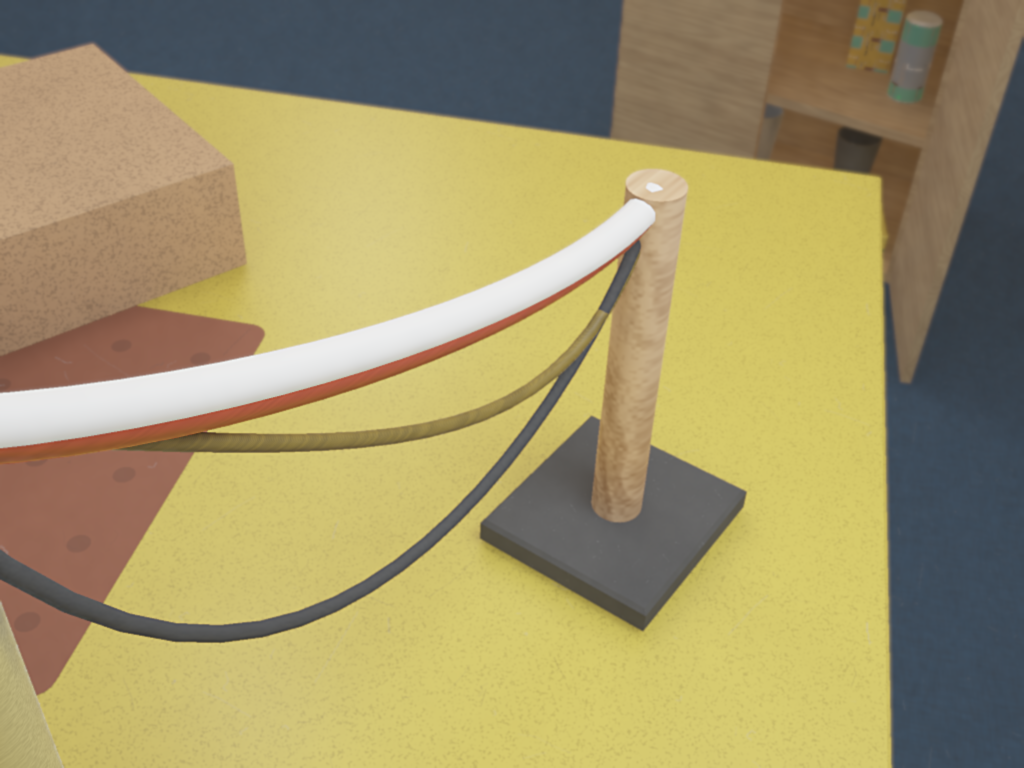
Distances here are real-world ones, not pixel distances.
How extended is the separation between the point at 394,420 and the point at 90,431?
382 millimetres

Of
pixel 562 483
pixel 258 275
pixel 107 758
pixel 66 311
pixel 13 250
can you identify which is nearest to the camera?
pixel 107 758

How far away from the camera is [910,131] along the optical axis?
182.0cm

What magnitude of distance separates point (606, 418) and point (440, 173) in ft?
1.159

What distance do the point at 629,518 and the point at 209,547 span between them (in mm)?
198

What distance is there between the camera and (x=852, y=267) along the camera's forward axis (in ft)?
2.481

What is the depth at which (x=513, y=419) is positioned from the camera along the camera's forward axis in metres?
0.637

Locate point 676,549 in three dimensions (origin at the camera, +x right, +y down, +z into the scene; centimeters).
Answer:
(7.6, 7.6, 55.0)

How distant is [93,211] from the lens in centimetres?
65.0

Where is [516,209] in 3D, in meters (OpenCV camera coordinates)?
(0.003, -0.116, 0.796)

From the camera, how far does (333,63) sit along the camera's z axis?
2.523 metres

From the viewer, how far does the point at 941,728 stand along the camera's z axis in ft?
4.331

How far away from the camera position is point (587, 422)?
61.4 cm

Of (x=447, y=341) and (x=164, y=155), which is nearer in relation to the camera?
(x=447, y=341)

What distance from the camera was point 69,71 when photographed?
77.2 centimetres

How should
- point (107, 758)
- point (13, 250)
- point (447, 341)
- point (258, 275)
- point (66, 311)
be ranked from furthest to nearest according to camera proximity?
point (258, 275)
point (66, 311)
point (13, 250)
point (107, 758)
point (447, 341)

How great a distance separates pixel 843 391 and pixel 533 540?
0.217 metres

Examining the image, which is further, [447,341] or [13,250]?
[13,250]

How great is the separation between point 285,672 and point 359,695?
34 mm

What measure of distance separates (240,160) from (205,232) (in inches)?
5.70

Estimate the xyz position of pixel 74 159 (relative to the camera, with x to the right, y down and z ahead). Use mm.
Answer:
(-252, -129, 688)

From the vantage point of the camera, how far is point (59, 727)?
1.593 ft

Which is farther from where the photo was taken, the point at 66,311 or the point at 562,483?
the point at 66,311
